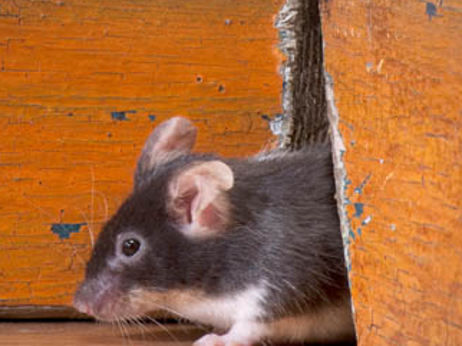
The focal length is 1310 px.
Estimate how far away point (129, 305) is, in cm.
24.1
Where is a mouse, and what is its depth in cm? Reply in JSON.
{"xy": [225, 246], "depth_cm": 23.7}
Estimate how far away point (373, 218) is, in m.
0.202
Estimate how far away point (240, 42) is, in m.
0.256
